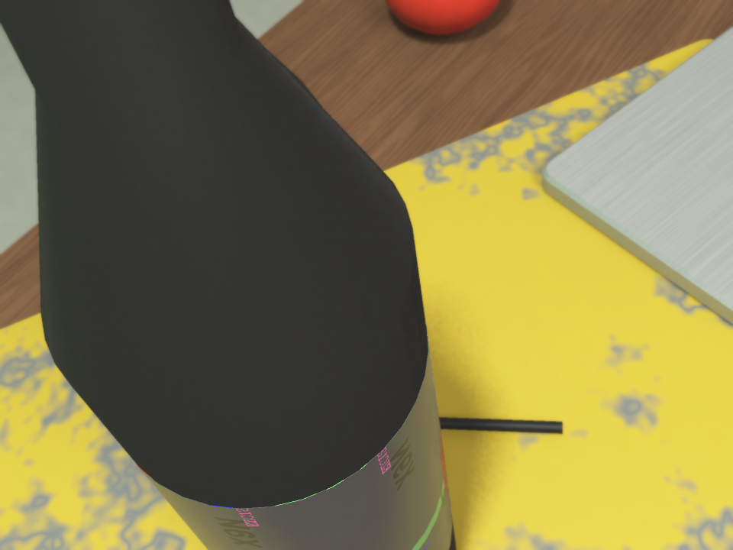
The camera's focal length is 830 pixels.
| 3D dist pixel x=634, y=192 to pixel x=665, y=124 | 1.9 inches |
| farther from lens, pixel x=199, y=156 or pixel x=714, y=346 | Pixel x=714, y=346 |
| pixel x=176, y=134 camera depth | 4.7 inches |
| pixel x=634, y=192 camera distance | 15.3 inches |
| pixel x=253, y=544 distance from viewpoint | 7.6 inches |
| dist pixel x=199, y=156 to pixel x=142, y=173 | 0.3 inches |
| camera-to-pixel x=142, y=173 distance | 4.8 inches |
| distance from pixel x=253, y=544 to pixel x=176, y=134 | 4.3 inches |
